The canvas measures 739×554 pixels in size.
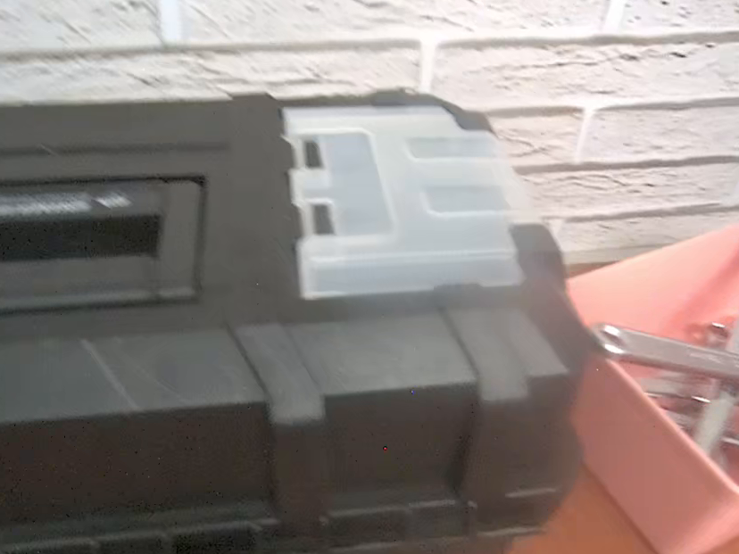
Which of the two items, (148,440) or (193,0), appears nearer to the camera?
(148,440)

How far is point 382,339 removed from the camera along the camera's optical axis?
210 mm

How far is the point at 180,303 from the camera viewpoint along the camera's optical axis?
22.0 centimetres

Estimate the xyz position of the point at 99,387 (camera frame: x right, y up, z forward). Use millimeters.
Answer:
(-87, -34, 190)

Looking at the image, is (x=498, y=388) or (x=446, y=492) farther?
(x=446, y=492)

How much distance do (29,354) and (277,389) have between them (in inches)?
3.28

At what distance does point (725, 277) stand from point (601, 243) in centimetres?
11.7

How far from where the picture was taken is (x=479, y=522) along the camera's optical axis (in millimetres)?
232

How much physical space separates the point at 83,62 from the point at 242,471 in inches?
11.91

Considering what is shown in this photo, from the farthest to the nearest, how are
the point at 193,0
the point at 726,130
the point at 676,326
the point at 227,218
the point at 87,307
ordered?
1. the point at 726,130
2. the point at 676,326
3. the point at 193,0
4. the point at 227,218
5. the point at 87,307

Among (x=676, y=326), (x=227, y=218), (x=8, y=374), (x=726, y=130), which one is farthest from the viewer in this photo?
(x=726, y=130)

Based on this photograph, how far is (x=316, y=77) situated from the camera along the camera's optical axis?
43.5 cm

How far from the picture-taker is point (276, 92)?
0.43 m

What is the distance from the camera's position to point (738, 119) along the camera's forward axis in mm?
524

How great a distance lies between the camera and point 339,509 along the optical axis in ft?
0.72

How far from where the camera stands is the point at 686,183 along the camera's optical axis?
1.809 feet

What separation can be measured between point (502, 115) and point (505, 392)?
0.33 metres

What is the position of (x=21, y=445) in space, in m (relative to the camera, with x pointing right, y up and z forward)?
(-0.111, -0.051, 0.185)

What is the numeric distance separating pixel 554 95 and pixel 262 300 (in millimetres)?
347

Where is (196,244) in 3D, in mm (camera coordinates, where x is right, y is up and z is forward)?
(-71, 11, 248)

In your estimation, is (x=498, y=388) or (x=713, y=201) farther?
(x=713, y=201)

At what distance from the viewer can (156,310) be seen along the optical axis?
0.708 feet

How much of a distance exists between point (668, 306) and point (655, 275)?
0.04m
